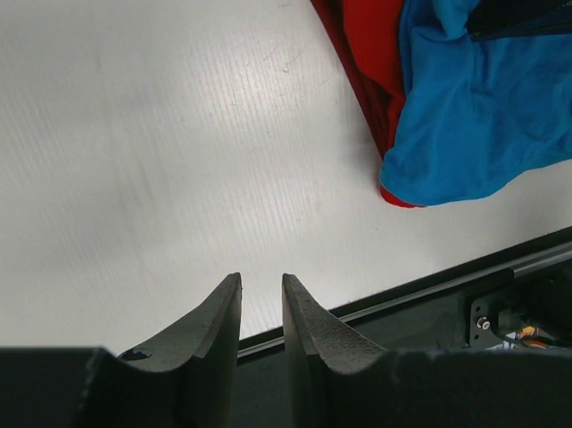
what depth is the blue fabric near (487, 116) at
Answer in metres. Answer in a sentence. I'd say 0.284 meters.
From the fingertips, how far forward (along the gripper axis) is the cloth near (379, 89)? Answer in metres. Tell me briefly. 0.197 meters ahead.
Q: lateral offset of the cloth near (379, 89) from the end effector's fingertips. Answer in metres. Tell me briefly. Approximately 0.091 meters to the right.
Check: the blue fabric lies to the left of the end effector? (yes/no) No
